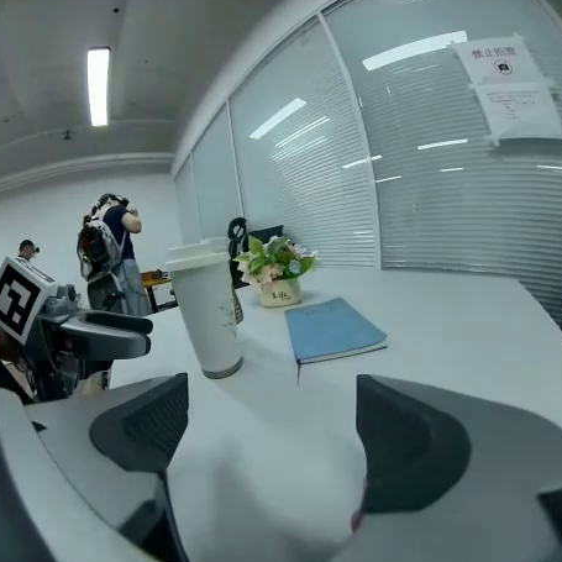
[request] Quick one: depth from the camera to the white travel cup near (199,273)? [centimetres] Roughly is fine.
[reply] 22 cm
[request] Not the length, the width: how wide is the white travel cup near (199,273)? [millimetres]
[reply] 69 mm
